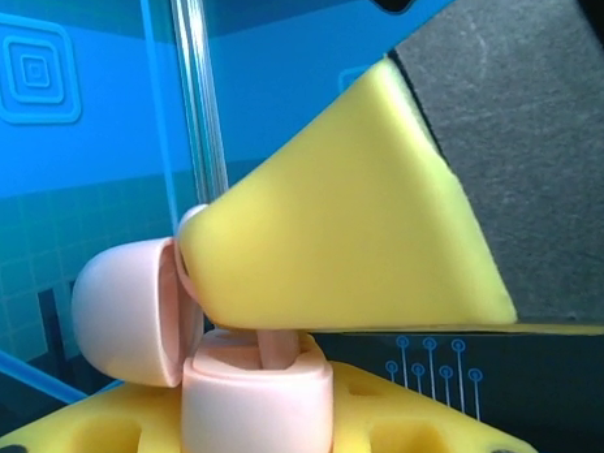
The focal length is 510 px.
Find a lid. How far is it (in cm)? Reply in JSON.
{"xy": [126, 314], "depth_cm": 7.0}
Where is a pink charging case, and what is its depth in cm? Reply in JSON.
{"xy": [255, 444], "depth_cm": 5.9}
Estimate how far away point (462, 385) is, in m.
0.672
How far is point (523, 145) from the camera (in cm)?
6.0
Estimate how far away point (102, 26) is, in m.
0.646
